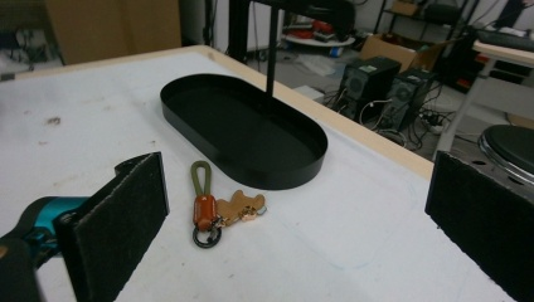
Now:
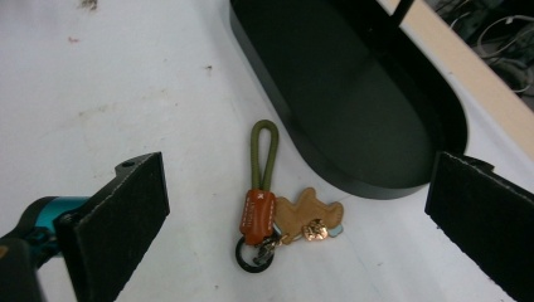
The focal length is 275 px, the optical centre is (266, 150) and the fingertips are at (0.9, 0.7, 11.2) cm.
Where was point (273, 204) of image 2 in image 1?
[214, 203]
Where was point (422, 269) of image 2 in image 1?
[327, 220]
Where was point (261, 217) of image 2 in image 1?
[207, 210]
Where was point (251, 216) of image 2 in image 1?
[199, 211]
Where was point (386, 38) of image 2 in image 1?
[268, 106]
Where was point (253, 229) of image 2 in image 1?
[203, 218]
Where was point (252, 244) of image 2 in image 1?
[205, 230]
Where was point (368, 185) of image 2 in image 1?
[280, 173]
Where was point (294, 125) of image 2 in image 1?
[220, 160]
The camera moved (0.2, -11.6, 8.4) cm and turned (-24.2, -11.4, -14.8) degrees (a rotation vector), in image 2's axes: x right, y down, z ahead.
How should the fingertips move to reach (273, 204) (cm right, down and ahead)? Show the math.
Match in image 1: (214, 203)
Lens distortion: small
Without the rotation = (214, 203) rotated by (24.2, 11.4, 14.8) degrees = (273, 78)
Shift in y = 78 - 204 = -126 px
Pixels from centre = 78 - 150 = -72 px
Depth = (focal length * move down - pixels from centre * move ahead) / shift = (275 * (-11.6) - (-72) * 8.4) / (-126) = (-3190 - (-604.8)) / (-126) = -2585.2 / (-126) = 20.5 cm
Right of the camera = (x - centre x) * depth / focal length = (273 - 266) * 20.5 / 275 = 0.5 cm
Down from the camera = (y - centre y) * depth / focal length = (204 - 150) * 20.5 / 275 = 4.0 cm
From the fingertips = (right, down, depth) - fingertips = (0.5, 4.0, 20.5) - (0.9, 0.7, 11.2) = (-0.4, 3.3, 9.3) cm
If I closed now, would that point be between the fingertips? no
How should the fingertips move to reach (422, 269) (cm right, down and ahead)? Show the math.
Match in image 1: (327, 220)
Lens distortion: small
Without the rotation = (327, 220) rotated by (24.2, 11.4, 14.8) degrees = (379, 125)
Shift in y = 125 - 269 = -144 px
Pixels from centre = 125 - 150 = -25 px
Depth = (focal length * move down - pixels from centre * move ahead) / shift = (275 * (-11.6) - (-25) * 8.4) / (-144) = (-3190 - (-210)) / (-144) = -2980 / (-144) = 20.7 cm
Right of the camera: about 11.9 cm
Down from the camera: about 9.1 cm
From the fingertips = (right, down, depth) - fingertips = (11.9, 9.1, 20.7) - (0.9, 0.7, 11.2) = (11.0, 8.4, 9.5) cm
If I closed now, would that point be between the fingertips? no
